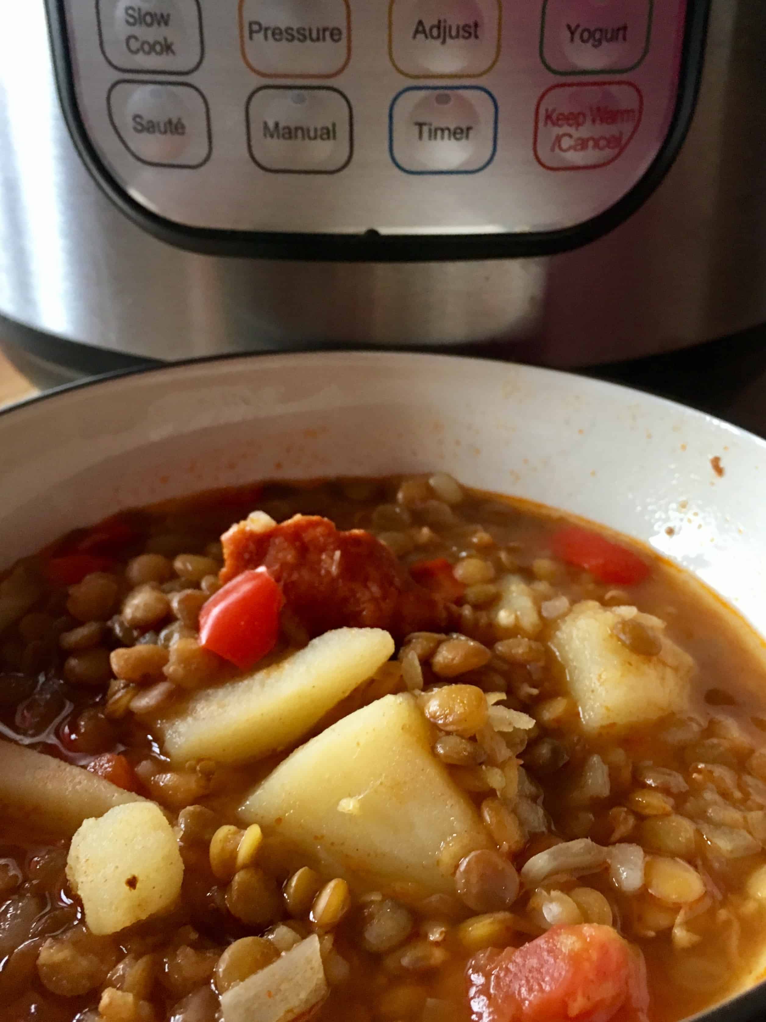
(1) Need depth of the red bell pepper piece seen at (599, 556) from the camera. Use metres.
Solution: 0.221
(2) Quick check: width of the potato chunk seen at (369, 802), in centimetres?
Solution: 2.7
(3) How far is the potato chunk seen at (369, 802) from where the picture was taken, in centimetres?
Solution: 17.1
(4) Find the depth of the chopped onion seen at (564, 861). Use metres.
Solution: 0.171
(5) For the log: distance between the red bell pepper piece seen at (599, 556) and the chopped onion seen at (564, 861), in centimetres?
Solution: 6.2
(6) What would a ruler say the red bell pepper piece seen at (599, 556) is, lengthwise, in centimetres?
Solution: 1.6
